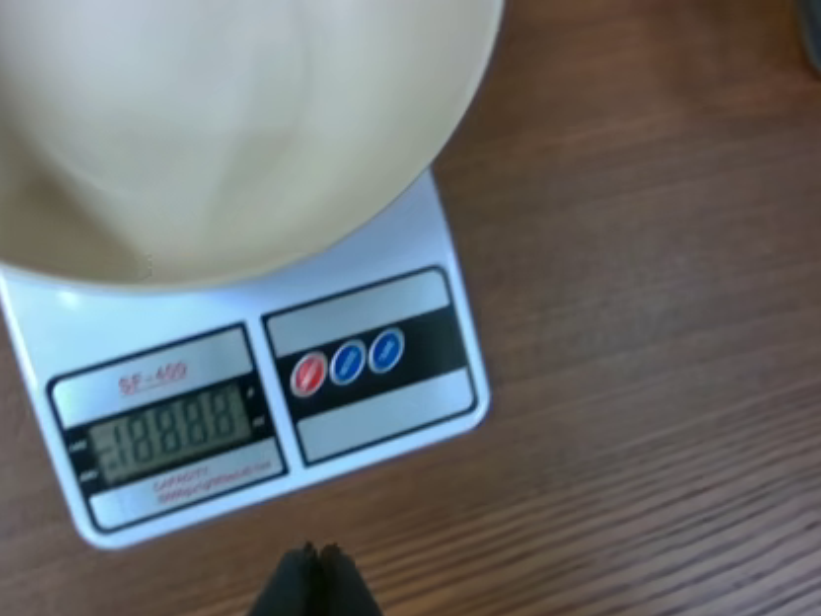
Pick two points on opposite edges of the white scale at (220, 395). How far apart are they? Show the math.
Real size ≈ 15.1 cm
Edges: (37, 416), (464, 294)
Apparent size = √((464 − 37)² + (416 − 294)²) = 444 px
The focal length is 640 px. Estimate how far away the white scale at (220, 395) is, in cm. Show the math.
Distance = focal length × real size ÷ apparent size = 640 × 15.1 ÷ 444 = 21.8 cm
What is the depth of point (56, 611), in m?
0.228
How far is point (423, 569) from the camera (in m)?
0.248
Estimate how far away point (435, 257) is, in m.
0.227
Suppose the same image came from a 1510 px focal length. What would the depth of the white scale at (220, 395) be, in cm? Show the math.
Distance = focal length × real size ÷ apparent size = 1510 × 15.1 ÷ 444 = 51.4 cm
